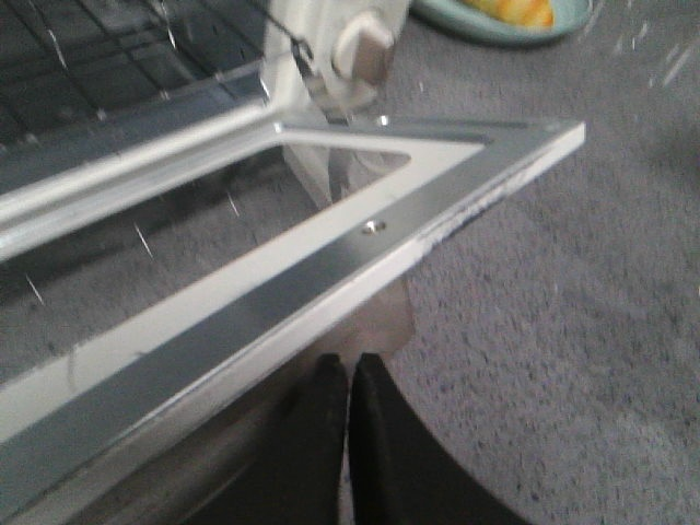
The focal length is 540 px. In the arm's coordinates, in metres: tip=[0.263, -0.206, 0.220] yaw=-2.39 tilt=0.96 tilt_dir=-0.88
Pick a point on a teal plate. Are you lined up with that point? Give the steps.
Teal plate: pixel (453, 15)
Spot straight below the gripper: (310, 489)
Offset right in the picture ≈ 0.090 m
Offset up in the picture ≈ 0.338 m
Picture right, in the arm's axes = (cos(yaw), sin(yaw)) = (cos(-2.39), sin(-2.39)) = (-0.731, -0.683)
Picture up, in the arm's axes = (-sin(yaw), cos(yaw)) = (0.683, -0.731)
Move = offset right × picture right + offset up × picture up = 0.090 × (-0.731, -0.683) + 0.338 × (0.683, -0.731) = (0.165, -0.309) m
Goal = tip + move = (0.263, -0.206) + (0.165, -0.309) = (0.428, -0.515) m
Distance to move = √(0.165² + (-0.309)²) = 0.350 m
Lined up (within 0.02 m)? 0.350 ≥ 0.02, so no
